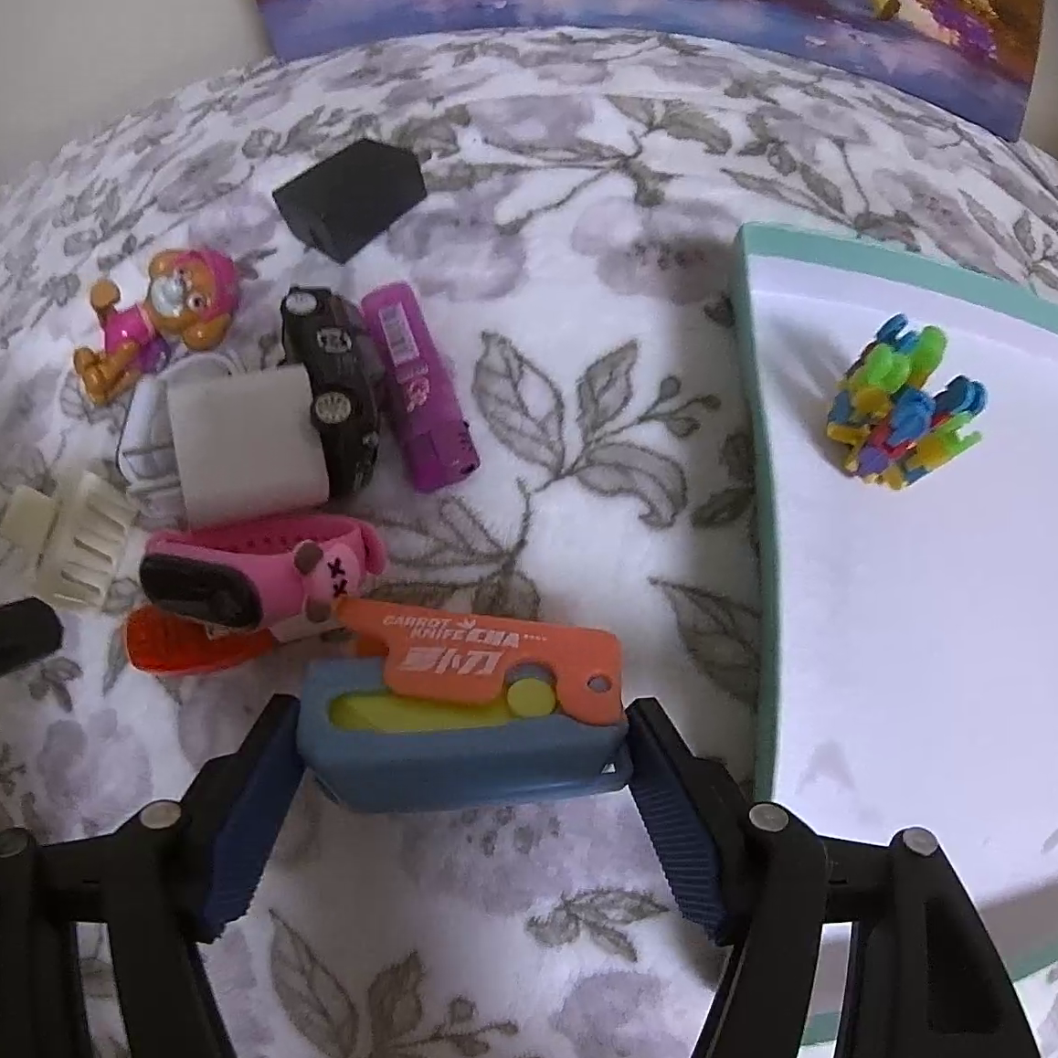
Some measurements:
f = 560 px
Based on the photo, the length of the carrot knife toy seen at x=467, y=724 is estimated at 6 cm.
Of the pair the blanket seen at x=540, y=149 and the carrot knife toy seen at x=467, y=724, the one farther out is the blanket.
